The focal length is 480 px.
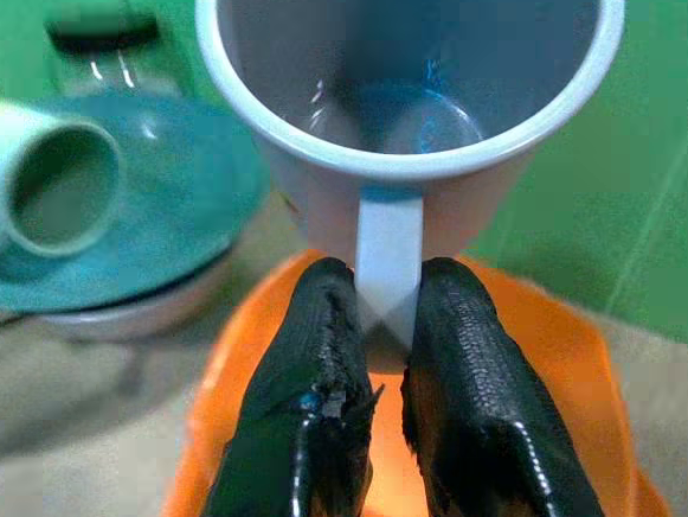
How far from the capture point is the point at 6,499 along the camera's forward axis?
0.779 feet

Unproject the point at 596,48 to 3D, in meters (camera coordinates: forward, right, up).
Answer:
(0.087, 0.047, 0.039)

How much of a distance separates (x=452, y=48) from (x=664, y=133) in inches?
6.02

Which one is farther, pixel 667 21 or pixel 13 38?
pixel 13 38

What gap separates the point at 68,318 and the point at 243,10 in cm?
19.5

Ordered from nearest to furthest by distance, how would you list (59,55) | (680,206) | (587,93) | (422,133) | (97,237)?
(587,93), (422,133), (680,206), (97,237), (59,55)

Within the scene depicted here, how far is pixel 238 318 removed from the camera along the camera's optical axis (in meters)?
0.232

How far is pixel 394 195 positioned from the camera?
0.280 feet

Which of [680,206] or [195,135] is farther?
[195,135]

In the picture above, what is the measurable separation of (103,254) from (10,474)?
0.406ft

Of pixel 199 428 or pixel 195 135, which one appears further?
pixel 195 135

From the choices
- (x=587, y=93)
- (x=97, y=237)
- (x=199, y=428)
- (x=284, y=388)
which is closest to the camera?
(x=284, y=388)

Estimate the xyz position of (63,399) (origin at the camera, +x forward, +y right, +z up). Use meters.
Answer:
(0.283, -0.165, -0.082)

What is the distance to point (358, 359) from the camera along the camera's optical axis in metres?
0.070

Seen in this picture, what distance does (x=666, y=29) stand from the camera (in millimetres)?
212

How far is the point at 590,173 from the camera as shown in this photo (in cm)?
26.4

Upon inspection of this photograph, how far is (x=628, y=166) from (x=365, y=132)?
17.2 centimetres

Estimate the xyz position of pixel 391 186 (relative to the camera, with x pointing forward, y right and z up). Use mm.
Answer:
(84, 8, 13)

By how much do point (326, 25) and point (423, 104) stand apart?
0.132 feet

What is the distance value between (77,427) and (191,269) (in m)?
0.109

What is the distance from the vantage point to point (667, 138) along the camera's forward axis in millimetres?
233

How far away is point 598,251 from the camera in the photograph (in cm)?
28.5

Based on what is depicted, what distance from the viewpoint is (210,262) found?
0.915 feet
